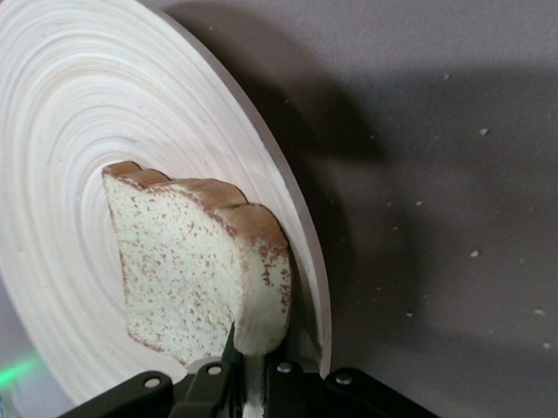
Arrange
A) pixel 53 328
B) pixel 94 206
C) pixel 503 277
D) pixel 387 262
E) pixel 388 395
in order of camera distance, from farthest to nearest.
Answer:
pixel 53 328 → pixel 94 206 → pixel 387 262 → pixel 503 277 → pixel 388 395

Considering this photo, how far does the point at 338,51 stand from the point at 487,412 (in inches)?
6.12

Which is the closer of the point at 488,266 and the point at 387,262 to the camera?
the point at 488,266

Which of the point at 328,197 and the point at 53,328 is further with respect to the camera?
the point at 53,328

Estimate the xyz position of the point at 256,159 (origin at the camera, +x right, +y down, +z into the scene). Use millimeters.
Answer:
(-8, -18, 129)

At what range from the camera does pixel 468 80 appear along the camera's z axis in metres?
0.116

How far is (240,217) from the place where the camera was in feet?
0.412

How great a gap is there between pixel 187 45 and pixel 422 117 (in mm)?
90

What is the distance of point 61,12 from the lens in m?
0.164

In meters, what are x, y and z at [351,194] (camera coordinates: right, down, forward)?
(0.031, -0.006, 0.151)

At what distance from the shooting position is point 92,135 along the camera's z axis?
196 mm

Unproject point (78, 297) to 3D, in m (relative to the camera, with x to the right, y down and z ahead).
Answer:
(-0.144, 0.064, 0.254)

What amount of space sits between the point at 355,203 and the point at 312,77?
0.185ft

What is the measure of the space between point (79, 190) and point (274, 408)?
0.192m

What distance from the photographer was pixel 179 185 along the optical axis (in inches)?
5.67

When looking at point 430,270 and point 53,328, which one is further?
point 53,328

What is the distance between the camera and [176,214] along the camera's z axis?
0.480 ft

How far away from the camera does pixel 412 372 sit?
15.3 centimetres

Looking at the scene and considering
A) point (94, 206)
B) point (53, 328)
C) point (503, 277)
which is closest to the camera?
point (503, 277)

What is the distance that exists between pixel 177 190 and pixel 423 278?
0.105 meters

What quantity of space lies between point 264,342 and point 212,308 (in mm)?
38

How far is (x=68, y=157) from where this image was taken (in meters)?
0.216

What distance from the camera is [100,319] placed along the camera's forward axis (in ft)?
0.802
